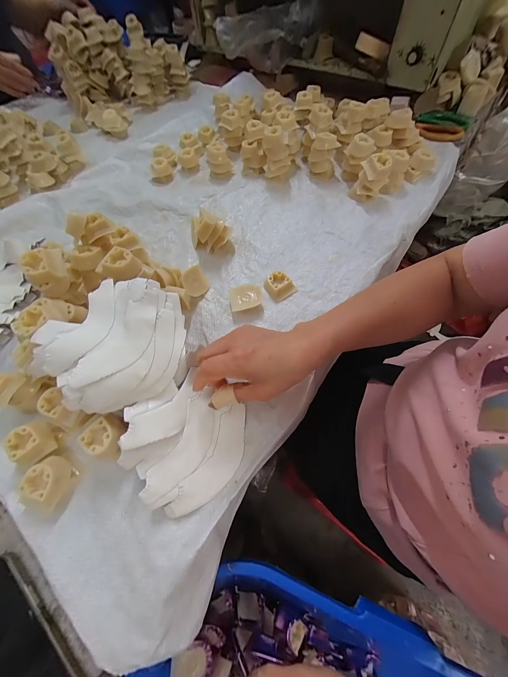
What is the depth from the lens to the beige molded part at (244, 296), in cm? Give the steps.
Edge pixels: (229, 298), (262, 298)
Actual span across the line of sight ~ 4.8 cm
Span in pixels = 262 - 229 = 33 px
Focal length ~ 250 px
Depth = focal length * actual span / span in pixels = 250 * 4.8 / 33 = 36.4 cm
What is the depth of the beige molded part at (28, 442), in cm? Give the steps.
Edge pixels: (7, 456), (55, 428)
Actual span across the line of sight ~ 6.1 cm
Span in pixels = sqrt((55 - 7)**2 + (456 - 428)**2) = 56 px
Depth = focal length * actual span / span in pixels = 250 * 6.1 / 56 = 27.2 cm
